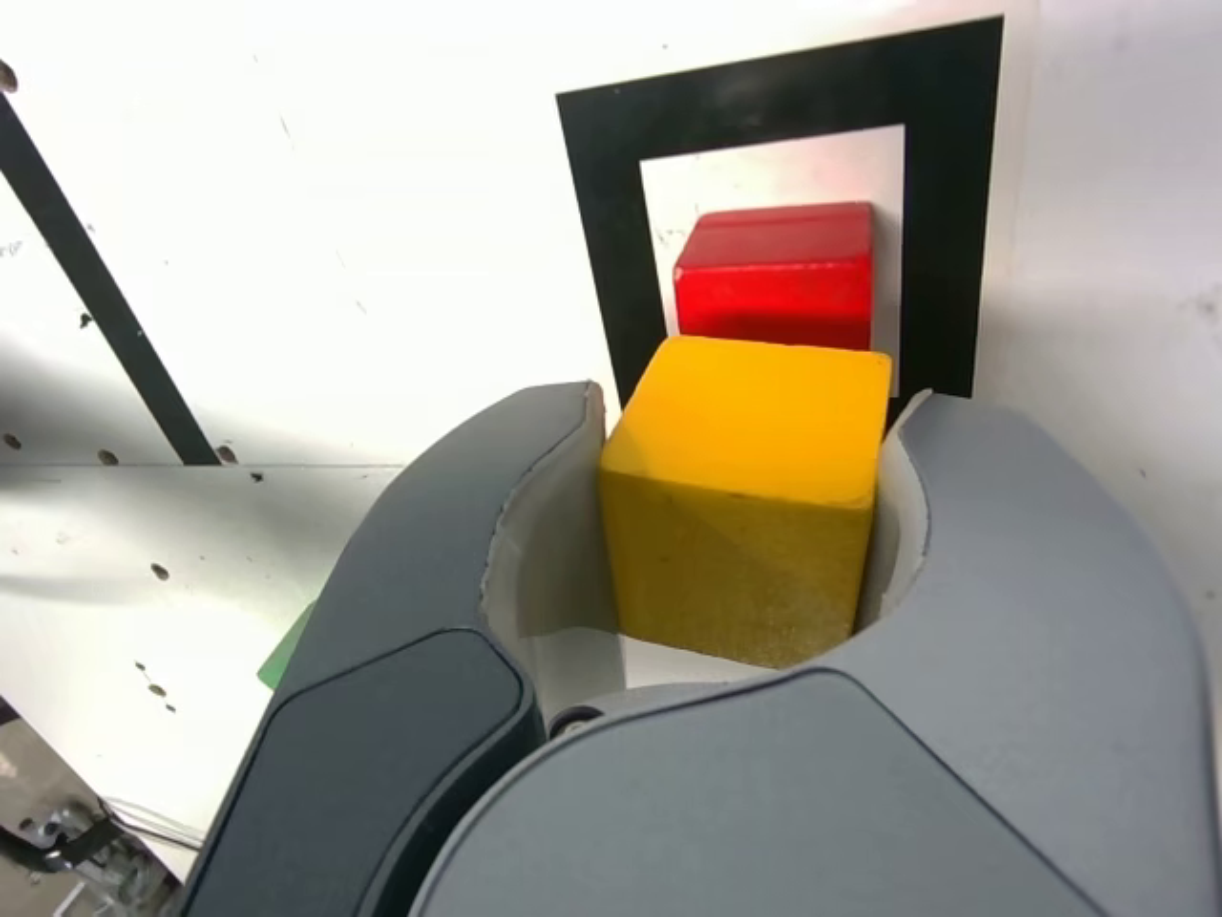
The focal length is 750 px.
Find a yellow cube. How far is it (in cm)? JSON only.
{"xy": [728, 535], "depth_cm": 10.6}
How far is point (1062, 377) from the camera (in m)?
0.188
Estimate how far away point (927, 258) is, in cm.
18.1
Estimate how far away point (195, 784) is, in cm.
49.2
